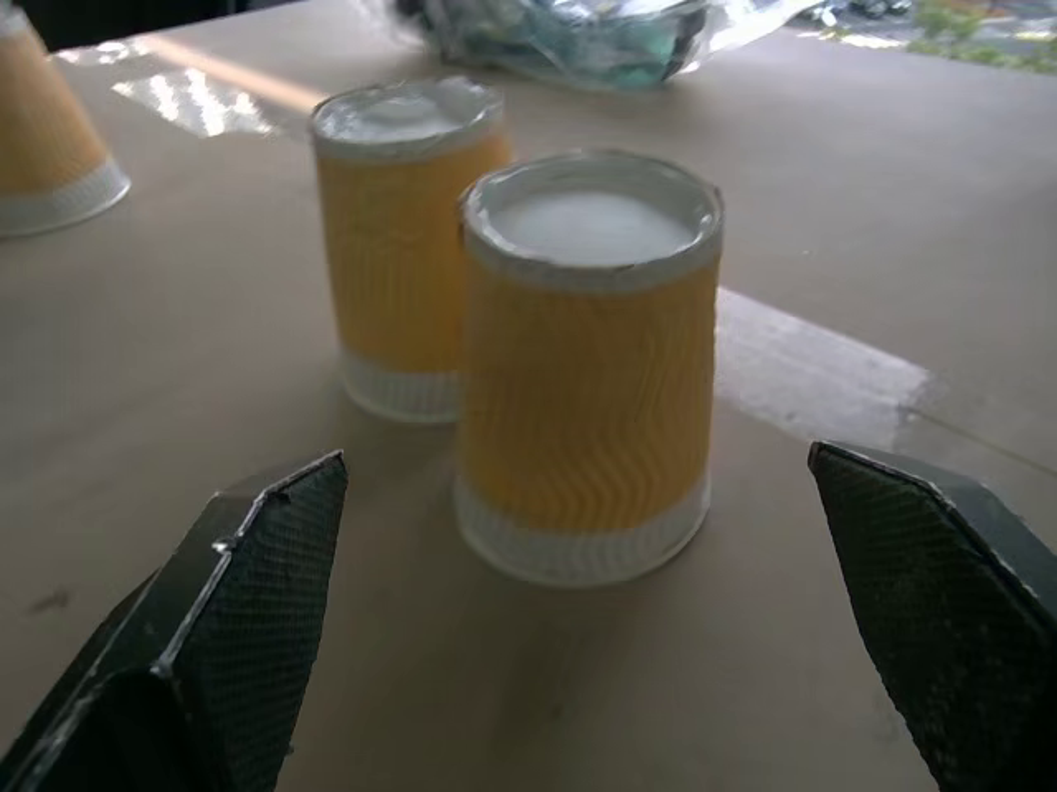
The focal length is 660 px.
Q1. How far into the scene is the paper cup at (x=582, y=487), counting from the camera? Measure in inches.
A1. 6 inches.

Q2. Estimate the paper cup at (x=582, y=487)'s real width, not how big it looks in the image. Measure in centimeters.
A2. 6 centimeters.

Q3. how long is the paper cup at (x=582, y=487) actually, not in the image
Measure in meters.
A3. 0.11 meters.

